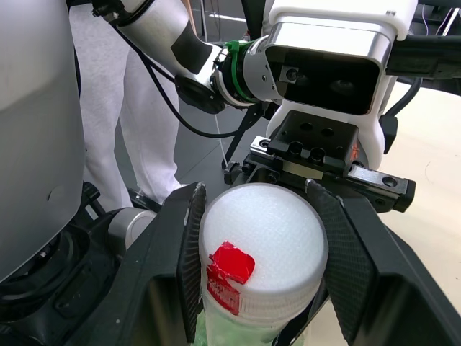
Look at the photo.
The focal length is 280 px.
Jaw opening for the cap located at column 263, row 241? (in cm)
3.5 cm.
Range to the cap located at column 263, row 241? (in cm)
7.8 cm.
